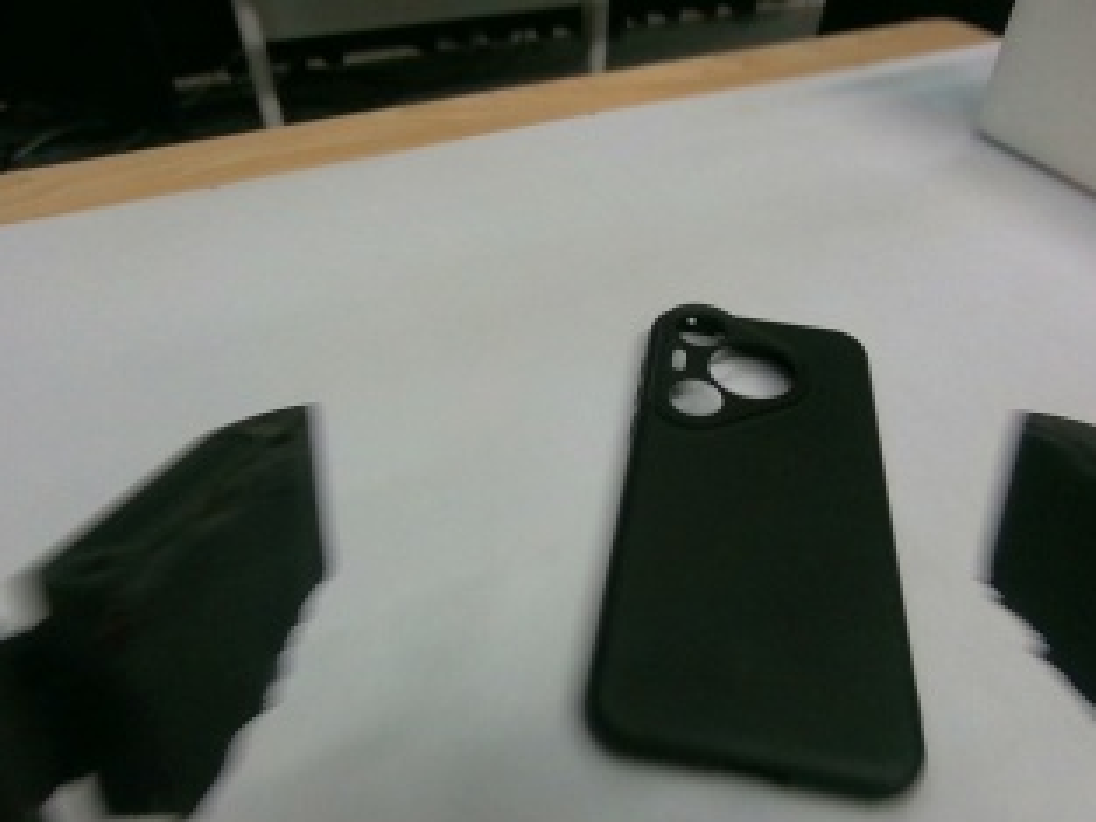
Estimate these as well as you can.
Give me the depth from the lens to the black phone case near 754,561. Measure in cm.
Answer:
20.6 cm
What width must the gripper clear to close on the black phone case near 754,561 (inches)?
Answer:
3.0 in
